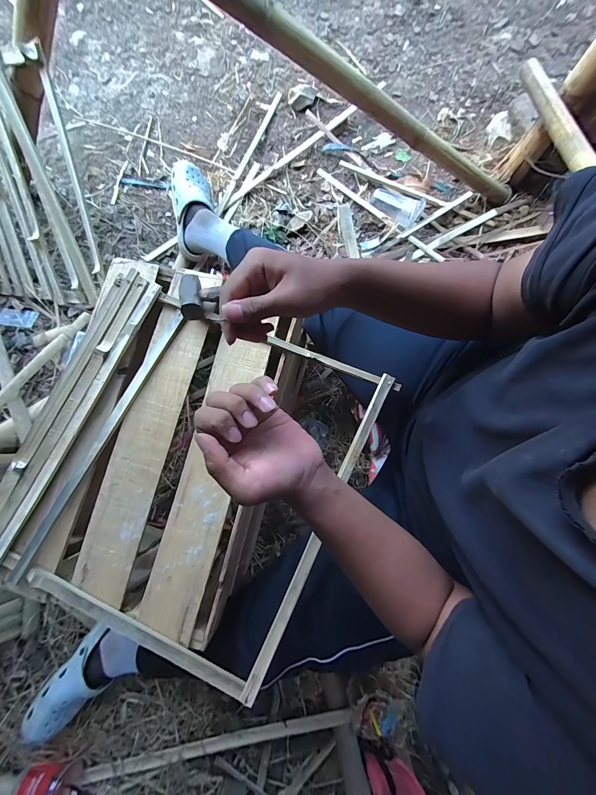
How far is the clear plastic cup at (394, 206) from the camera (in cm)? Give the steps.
Edge pixels: (375, 189), (418, 218)
True span ≈ 16.1 cm
Span in pixels = √((418 − 375)² + (218 − 189)²) = 52 px
Focal length ≈ 300 px
Depth = focal length × true span / span in pixels = 300 × 16.1 / 52 = 92.9 cm
